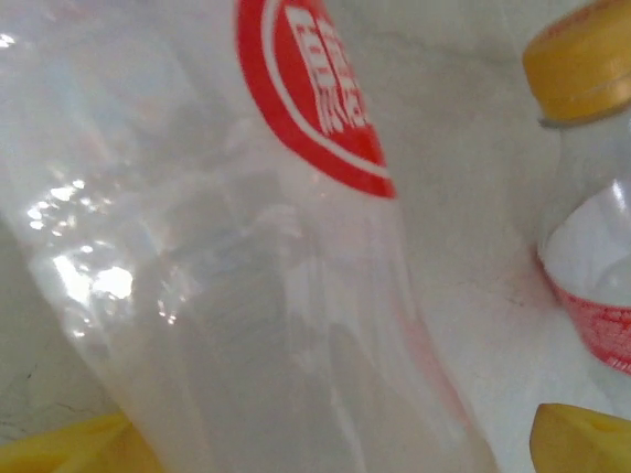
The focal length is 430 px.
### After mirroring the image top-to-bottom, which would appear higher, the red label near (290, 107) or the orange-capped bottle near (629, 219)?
the orange-capped bottle

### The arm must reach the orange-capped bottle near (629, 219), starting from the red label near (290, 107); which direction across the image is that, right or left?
right

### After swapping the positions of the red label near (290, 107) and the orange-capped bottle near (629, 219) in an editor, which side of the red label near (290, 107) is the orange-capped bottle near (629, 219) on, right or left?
left

